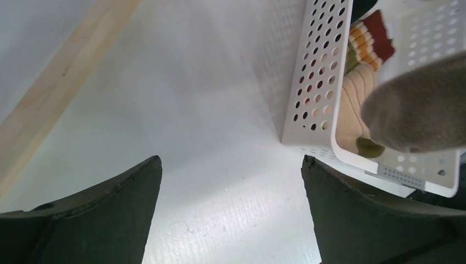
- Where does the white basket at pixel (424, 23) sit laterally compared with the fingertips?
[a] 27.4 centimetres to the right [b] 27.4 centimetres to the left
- [a]
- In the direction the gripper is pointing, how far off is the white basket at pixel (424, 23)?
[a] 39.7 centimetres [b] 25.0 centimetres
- [b]
